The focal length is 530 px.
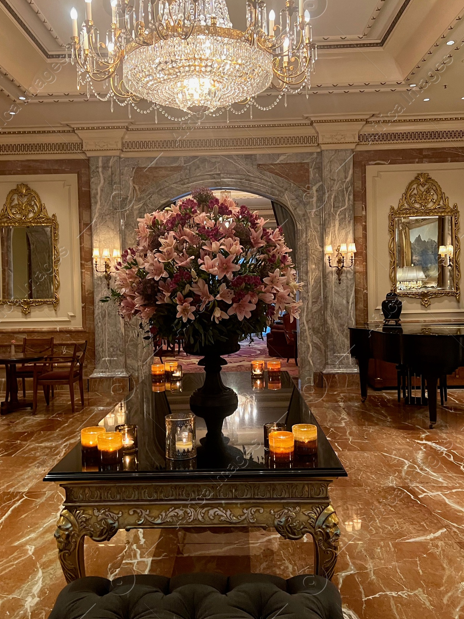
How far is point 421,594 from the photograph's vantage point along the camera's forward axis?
267 centimetres

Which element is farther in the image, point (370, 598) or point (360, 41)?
point (360, 41)

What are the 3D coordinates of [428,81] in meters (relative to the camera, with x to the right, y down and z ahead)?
(2.38, -2.77, 6.37)

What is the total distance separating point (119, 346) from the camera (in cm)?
788

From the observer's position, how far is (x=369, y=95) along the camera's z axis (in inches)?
264

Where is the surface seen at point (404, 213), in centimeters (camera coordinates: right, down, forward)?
(260, -145, 796)

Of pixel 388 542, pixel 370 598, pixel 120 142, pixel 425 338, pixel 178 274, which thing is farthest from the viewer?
pixel 120 142

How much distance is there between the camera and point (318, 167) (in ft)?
26.0

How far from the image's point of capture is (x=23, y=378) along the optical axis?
719 cm

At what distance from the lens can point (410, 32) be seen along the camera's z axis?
5.67 m

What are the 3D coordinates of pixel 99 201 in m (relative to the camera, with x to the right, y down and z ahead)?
(-2.00, -1.62, 7.80)

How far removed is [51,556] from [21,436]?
9.17ft

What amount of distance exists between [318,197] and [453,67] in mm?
2539

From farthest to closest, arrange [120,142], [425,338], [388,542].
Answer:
[120,142] > [425,338] > [388,542]

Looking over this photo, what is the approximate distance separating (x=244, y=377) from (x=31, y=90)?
4874mm

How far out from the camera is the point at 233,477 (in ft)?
6.46

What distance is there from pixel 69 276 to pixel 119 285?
607 centimetres

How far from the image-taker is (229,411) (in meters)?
2.47

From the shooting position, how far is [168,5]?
3027 mm

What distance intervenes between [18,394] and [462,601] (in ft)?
22.5

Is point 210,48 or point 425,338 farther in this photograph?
point 425,338

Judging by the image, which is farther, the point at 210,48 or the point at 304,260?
the point at 304,260

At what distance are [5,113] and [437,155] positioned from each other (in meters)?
6.29
